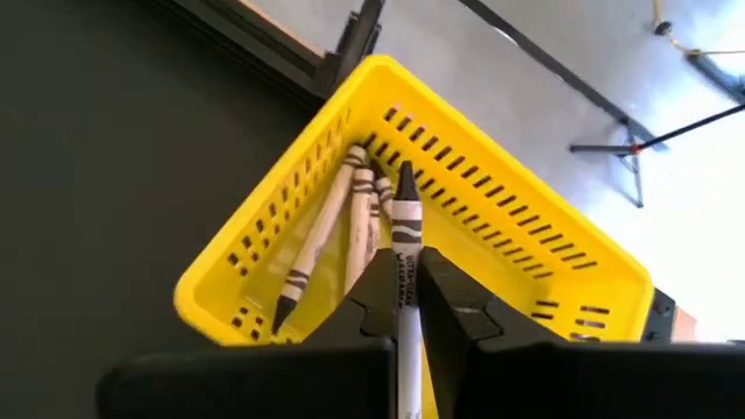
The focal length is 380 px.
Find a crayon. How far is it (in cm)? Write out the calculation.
Location: (296, 283)
Opposite edges: (272, 331), (361, 147)
Size in the image = √((361 - 272)² + (331 - 147)²) = 204 px
Actual size ≈ 9.0 cm
Distance = focal length × actual size / size in the image = 380 × 9.0 / 204 = 16.8 cm
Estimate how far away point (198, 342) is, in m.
0.151
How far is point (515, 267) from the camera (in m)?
0.199
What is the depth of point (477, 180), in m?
0.166
